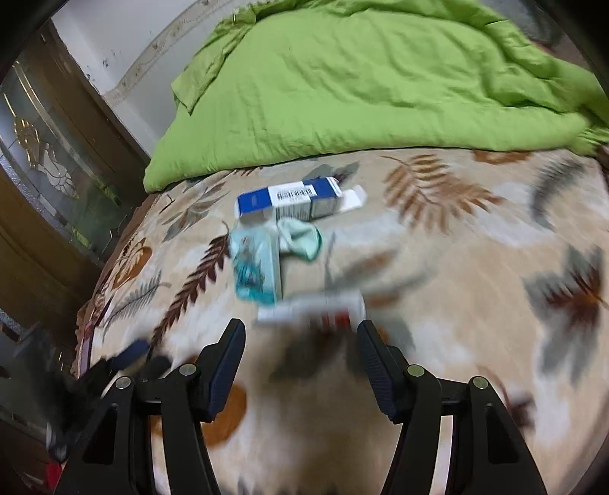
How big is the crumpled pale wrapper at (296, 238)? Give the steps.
Real span ≈ 4.7 cm
Edge pixels: (278, 233), (321, 246)
Span in pixels = √((321 − 278)² + (246 − 233)²) = 45 px
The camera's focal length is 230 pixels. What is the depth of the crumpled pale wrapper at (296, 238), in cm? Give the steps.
Depth = focal length × real span / span in pixels = 230 × 4.7 / 45 = 24.0 cm
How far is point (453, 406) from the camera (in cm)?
5.9
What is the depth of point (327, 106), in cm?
34.0
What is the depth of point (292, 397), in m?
0.169
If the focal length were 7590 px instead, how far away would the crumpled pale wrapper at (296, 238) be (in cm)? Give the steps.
Depth = focal length × real span / span in pixels = 7590 × 4.7 / 45 = 792.7 cm
